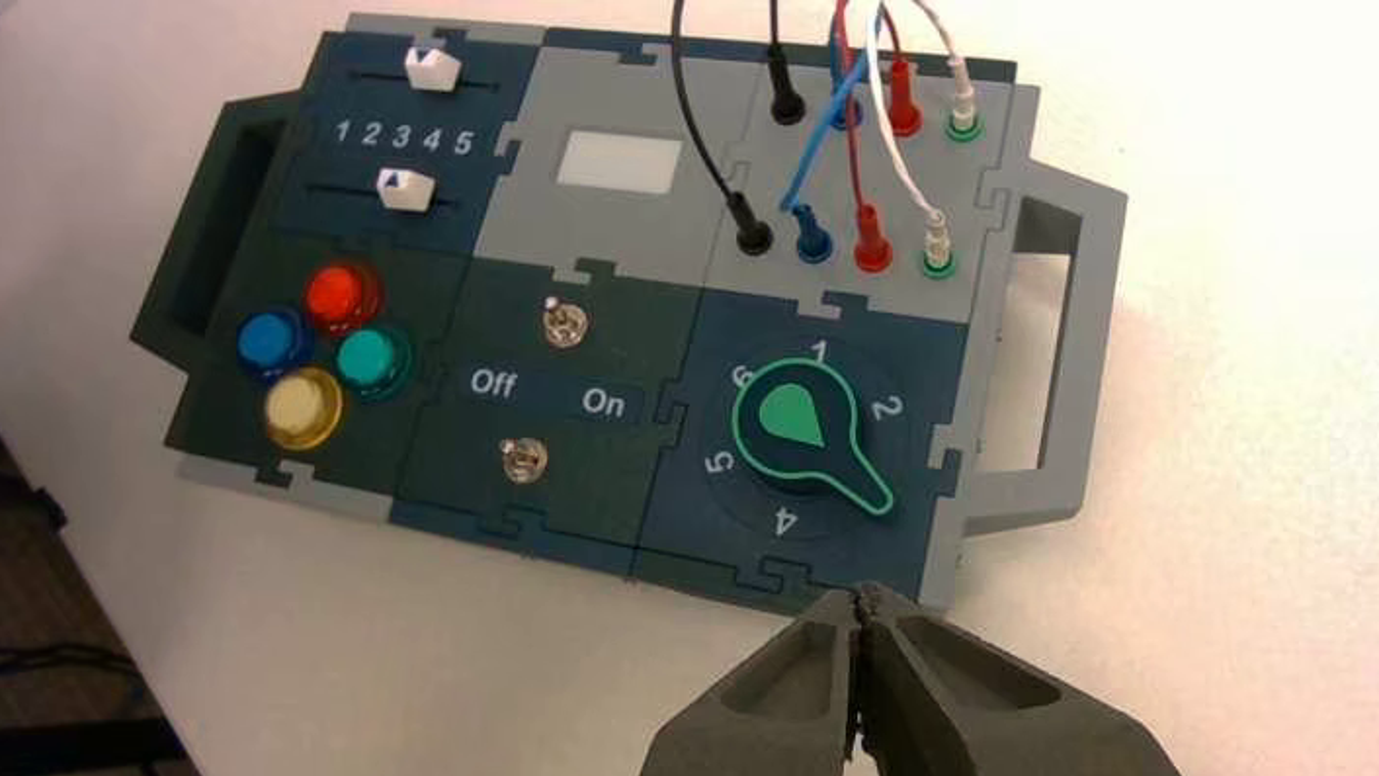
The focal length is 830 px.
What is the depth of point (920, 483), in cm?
28.0
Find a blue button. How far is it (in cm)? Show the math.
Position in the image: (276, 343)
Opposite edges: (241, 357), (304, 325)
Apparent size = sqrt((304 - 241)**2 + (357 - 325)**2) = 71 px
True size ~ 2.7 cm
Depth = focal length * true size / apparent size = 830 * 2.7 / 71 = 31.6 cm
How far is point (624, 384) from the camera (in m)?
0.31
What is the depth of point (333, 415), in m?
0.32
